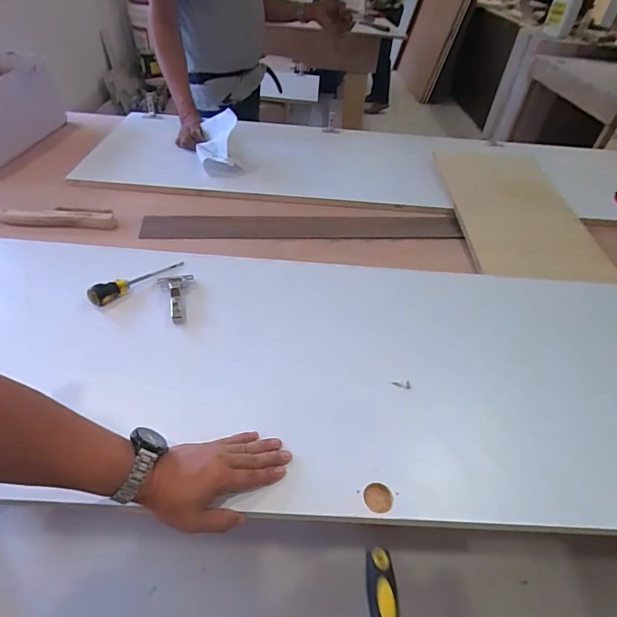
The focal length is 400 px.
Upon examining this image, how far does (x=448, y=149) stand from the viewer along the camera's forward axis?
4.115 feet

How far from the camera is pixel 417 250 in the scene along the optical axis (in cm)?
88.2

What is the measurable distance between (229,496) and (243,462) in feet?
0.125

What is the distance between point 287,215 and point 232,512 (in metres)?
0.668

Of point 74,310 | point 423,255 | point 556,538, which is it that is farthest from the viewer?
point 556,538

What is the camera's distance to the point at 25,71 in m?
1.167

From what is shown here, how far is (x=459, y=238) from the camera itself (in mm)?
932

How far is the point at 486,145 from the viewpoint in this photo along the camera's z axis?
1319 millimetres

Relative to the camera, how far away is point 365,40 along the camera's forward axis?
215.0cm

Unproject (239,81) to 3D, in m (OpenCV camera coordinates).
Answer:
(-0.222, -0.736, 1.305)

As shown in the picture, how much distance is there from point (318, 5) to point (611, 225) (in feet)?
3.583

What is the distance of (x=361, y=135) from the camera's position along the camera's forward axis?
1.299m

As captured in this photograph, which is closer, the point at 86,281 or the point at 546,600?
the point at 86,281

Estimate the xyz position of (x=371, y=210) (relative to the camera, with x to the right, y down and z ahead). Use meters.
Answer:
(0.152, -0.238, 0.974)

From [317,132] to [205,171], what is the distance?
47.4 centimetres

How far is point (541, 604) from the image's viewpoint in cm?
103.5

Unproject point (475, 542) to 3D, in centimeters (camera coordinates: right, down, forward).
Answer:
(48.3, 67.6, 116.0)

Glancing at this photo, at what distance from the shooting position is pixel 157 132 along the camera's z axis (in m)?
1.196

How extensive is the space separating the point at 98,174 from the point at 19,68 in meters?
0.402

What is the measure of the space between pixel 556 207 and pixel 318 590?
3.666ft

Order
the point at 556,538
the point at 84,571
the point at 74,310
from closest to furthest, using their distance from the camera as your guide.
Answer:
1. the point at 74,310
2. the point at 84,571
3. the point at 556,538

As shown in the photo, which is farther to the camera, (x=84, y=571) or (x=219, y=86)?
(x=219, y=86)

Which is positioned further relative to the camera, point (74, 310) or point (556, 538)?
point (556, 538)
